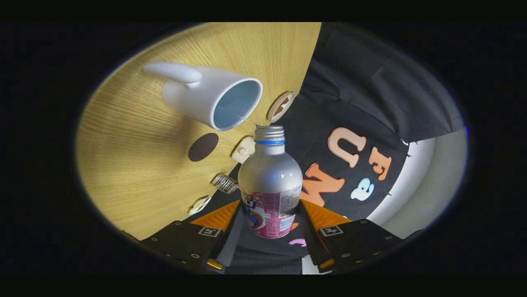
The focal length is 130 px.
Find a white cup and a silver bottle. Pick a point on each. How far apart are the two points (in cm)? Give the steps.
White cup: pixel (214, 97), depth ~ 9.9 cm
Silver bottle: pixel (269, 177), depth ~ 10.6 cm
Difference in the image plane ~ 9.1 cm
Depth difference = 10.6 - 9.9 = 0.7 cm
Total distance = sqrt(difference in the image plane**2 + depth difference**2) = sqrt(9.1**2 + 0.7**2) = 9.1 cm
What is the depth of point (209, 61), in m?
0.132
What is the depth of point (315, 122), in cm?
67.2
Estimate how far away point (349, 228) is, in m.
0.063
